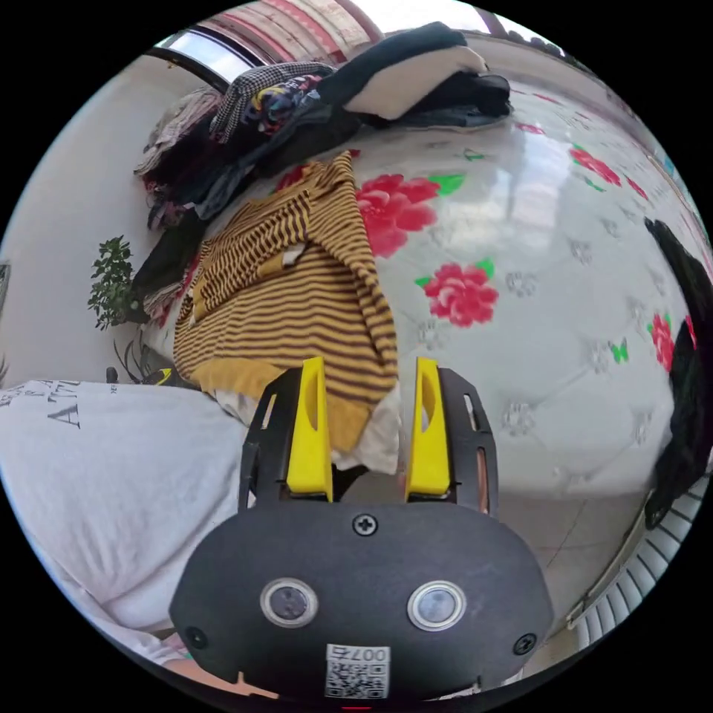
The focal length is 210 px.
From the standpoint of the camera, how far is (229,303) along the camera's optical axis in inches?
17.80

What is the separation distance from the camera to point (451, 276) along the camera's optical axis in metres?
0.25

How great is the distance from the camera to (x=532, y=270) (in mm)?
202

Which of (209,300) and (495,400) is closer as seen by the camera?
(495,400)

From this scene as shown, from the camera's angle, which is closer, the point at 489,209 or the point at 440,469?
the point at 440,469

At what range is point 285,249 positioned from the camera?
383mm

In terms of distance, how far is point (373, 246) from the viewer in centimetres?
31.0

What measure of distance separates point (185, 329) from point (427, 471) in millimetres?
787

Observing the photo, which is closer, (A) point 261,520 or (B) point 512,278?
(A) point 261,520

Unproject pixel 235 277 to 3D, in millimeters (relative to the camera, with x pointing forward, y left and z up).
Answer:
(438, 301, 210)

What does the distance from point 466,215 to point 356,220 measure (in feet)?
0.59

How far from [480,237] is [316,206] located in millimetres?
345

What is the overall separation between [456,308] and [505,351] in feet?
0.26

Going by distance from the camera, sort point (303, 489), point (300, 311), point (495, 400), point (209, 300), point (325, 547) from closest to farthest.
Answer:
point (325, 547)
point (303, 489)
point (495, 400)
point (300, 311)
point (209, 300)

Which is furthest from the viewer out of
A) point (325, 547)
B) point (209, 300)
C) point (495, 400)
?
point (209, 300)

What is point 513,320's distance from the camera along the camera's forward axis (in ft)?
0.68

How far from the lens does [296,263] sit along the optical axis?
37.2cm

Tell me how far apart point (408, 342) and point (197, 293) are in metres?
0.63

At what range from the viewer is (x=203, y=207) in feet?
2.19

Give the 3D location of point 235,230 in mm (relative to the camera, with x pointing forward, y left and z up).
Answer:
(535, 404, 434)

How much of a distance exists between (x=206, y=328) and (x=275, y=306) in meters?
0.28

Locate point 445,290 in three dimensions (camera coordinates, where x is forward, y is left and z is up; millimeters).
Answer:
(249, -114, 95)

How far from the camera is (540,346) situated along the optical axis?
0.613 ft
